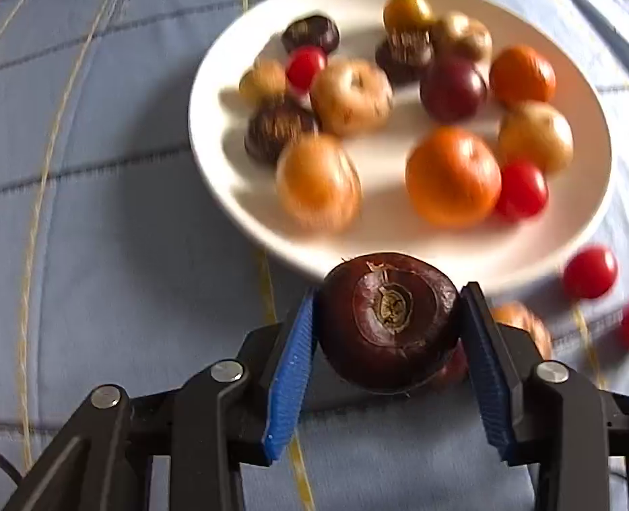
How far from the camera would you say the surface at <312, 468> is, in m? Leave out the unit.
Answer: 0.174
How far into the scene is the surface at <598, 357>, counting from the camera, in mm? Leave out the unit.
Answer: 180
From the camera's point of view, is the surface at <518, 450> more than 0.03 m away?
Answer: Yes.
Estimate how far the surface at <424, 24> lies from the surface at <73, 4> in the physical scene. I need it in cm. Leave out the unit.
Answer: 39.4
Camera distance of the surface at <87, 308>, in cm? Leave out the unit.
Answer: 21.0
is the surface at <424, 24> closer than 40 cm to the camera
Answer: Yes.
